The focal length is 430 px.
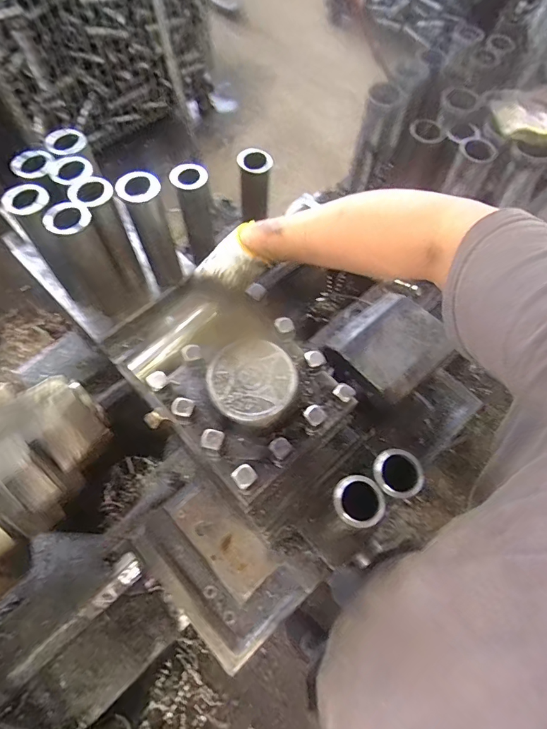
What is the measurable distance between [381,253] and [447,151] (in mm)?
369

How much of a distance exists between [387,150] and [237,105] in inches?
67.43

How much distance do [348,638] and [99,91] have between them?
2.052 m

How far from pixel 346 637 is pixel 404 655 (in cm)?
13.7

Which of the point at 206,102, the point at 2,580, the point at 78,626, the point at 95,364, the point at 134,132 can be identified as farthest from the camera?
the point at 206,102

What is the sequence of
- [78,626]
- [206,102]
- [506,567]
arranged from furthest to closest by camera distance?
[206,102] > [78,626] > [506,567]

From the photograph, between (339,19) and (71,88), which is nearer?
(71,88)

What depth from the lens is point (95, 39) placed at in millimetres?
1591

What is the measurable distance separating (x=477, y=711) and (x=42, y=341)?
5.031 feet

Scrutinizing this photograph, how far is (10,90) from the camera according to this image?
155.7cm

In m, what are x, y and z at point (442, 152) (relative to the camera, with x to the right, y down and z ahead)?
(0.262, -0.328, 0.661)

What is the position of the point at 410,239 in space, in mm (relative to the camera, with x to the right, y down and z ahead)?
(119, -109, 372)

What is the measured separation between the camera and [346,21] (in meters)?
2.258

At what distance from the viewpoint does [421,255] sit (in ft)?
1.232

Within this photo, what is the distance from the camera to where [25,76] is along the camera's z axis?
5.093 feet

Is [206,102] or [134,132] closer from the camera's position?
[134,132]

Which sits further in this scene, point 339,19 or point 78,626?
point 339,19

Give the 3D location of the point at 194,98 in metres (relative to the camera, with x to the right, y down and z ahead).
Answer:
(-0.391, -1.319, 2.120)

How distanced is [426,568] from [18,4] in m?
1.966

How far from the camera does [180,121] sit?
1.969m

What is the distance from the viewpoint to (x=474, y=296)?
31.7cm

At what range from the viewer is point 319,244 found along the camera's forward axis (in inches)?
17.09

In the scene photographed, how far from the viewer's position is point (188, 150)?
209.1 cm
